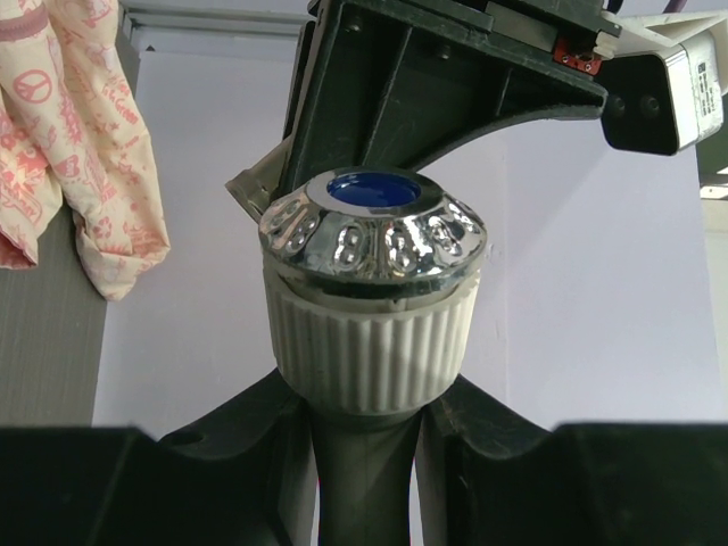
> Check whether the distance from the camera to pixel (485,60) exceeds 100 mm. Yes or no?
yes
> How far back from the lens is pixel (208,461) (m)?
0.04 m
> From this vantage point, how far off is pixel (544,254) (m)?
0.78 m
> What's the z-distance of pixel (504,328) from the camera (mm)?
747 mm
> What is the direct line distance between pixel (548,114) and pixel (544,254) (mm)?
654 mm
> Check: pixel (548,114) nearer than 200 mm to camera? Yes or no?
yes
